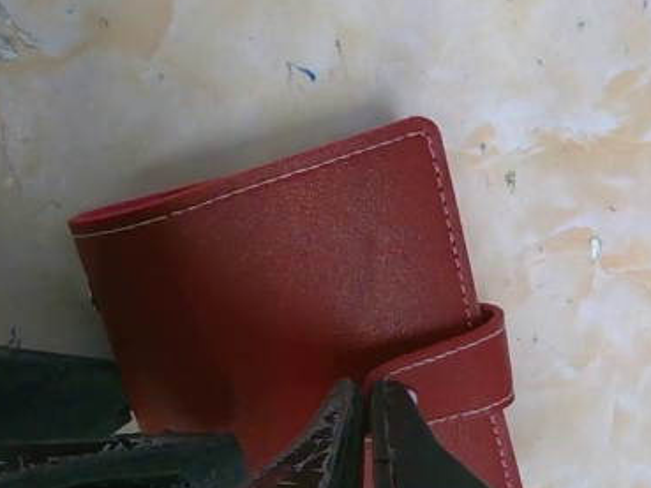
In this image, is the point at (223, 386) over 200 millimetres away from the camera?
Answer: No.
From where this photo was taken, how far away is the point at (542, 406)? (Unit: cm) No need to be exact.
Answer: About 19 centimetres.
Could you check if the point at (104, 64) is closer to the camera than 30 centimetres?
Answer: Yes.
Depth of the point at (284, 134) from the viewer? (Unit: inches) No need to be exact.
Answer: About 6 inches.
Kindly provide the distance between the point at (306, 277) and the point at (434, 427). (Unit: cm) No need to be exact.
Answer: About 4 centimetres.
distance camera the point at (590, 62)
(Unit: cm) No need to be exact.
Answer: About 18 centimetres.
